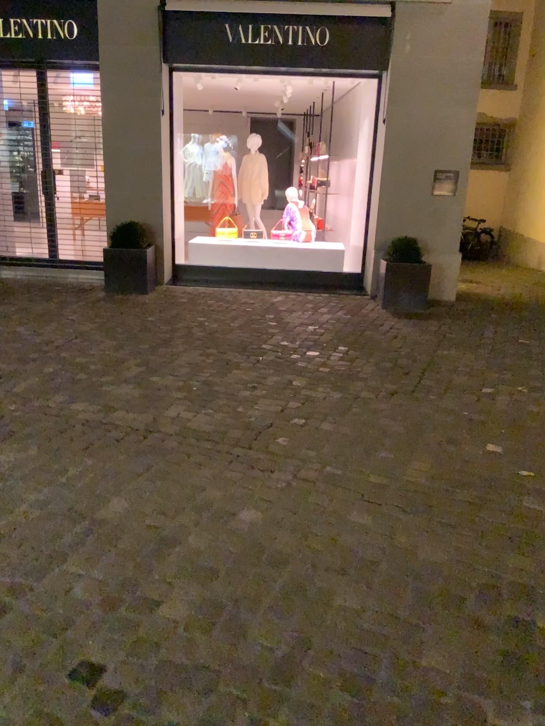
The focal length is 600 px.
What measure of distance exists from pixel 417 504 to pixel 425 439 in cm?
74

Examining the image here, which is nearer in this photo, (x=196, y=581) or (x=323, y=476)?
(x=196, y=581)

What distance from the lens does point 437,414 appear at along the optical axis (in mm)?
3729

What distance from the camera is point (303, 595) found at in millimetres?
2055

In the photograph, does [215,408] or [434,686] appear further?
[215,408]

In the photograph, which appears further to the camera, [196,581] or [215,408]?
[215,408]

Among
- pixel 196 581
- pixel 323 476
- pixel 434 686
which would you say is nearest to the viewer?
pixel 434 686

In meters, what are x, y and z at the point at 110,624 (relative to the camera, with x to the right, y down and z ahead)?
(-0.50, 0.84, 1.88)

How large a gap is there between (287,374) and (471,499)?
6.19 ft

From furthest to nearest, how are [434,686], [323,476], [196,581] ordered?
[323,476]
[196,581]
[434,686]

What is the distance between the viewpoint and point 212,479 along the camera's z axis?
9.36ft

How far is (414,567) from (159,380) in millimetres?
2426

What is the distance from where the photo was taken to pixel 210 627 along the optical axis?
188 centimetres

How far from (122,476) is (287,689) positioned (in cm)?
142

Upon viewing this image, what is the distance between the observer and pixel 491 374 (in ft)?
14.6

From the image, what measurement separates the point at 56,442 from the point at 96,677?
168cm

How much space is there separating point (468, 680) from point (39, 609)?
1.33 m

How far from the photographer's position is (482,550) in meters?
2.37

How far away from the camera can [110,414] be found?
3572 mm

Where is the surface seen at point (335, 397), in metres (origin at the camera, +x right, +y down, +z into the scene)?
(0.42, 0.28, 3.98)

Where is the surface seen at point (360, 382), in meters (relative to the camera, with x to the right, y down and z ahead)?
(0.63, 0.20, 4.23)

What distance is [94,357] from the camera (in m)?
4.62

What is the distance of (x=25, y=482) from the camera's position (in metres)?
2.72
